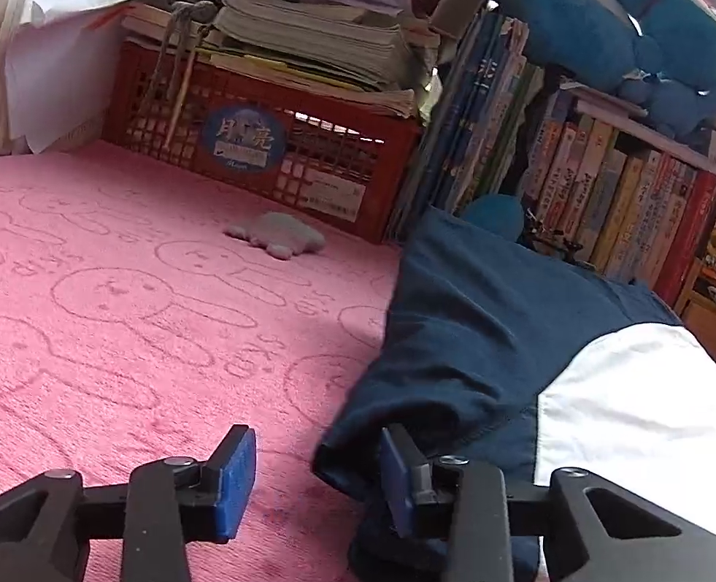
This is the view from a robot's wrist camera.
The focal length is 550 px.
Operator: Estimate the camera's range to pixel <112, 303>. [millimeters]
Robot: Estimated at 252mm.
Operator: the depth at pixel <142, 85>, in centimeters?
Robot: Its depth is about 57.5cm.
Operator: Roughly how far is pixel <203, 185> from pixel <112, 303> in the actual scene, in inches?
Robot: It comes to 12.9in.
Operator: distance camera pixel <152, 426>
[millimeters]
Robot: 179mm, roughly.
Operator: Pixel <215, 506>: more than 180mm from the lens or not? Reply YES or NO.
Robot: NO.
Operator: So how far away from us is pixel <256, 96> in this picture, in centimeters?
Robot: Pixel <256, 96> sits about 56.4cm away.
